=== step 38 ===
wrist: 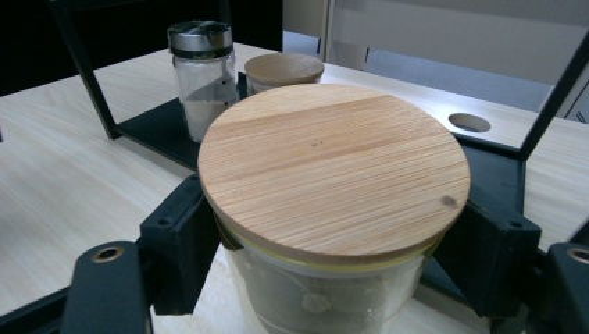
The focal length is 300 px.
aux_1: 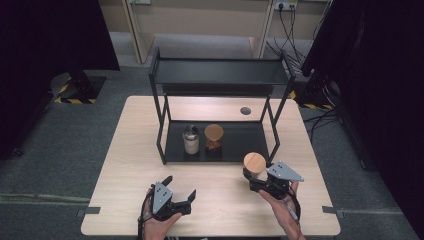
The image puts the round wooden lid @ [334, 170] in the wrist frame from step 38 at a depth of 69 millimeters.
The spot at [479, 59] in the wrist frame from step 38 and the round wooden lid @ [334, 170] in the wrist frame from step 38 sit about 1774 millimeters from each other.
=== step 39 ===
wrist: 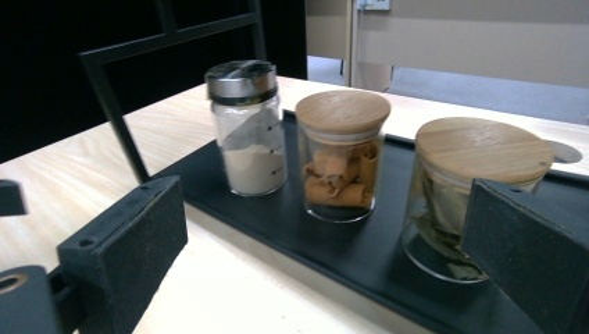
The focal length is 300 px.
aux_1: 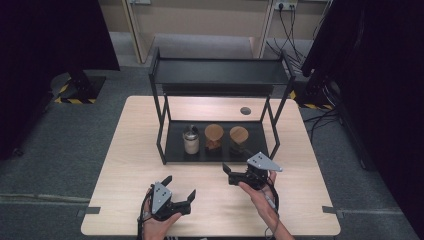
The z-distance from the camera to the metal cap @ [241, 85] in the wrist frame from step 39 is 248 millimeters.
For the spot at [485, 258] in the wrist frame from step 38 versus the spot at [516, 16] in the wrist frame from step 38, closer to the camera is the spot at [485, 258] in the wrist frame from step 38.
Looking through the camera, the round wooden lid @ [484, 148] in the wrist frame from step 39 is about 181 millimeters away.
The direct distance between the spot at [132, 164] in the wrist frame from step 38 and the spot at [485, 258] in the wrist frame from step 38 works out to 328 millimeters.
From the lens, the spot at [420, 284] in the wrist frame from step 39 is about 207 millimeters away.
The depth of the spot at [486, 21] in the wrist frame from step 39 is 1371 millimeters.
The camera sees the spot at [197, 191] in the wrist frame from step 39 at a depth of 315 millimeters.
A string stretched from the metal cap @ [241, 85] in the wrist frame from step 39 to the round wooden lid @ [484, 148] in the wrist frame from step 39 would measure 180 millimeters.
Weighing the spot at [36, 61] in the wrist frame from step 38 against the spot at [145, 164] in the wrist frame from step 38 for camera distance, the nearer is the spot at [145, 164] in the wrist frame from step 38.
